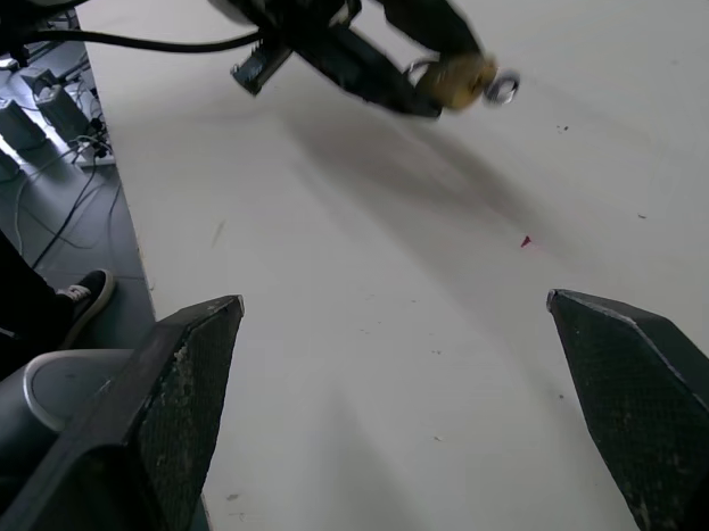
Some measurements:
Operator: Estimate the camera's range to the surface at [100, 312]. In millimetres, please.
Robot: 1082 millimetres
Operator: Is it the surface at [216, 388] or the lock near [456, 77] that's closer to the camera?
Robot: the surface at [216, 388]
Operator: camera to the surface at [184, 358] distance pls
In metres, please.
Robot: 0.071 metres
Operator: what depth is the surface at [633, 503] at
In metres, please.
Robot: 0.073 metres
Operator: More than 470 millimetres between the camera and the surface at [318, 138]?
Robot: no
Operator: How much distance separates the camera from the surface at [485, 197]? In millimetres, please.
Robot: 211 millimetres
